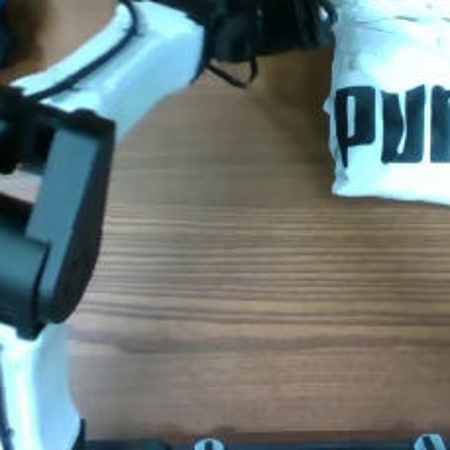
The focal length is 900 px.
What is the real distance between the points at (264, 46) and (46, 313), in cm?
40.2
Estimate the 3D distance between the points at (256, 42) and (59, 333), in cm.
33.5
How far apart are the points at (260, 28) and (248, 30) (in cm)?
1.7
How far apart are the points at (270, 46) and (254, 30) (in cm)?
4.3
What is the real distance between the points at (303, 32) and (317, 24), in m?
0.022
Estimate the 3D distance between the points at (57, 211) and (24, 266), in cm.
3.7
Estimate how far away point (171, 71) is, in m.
0.647
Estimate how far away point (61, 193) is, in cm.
49.3
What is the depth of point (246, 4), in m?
0.792
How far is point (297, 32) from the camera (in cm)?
82.6
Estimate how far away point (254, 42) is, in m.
0.819
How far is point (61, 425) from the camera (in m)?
0.663
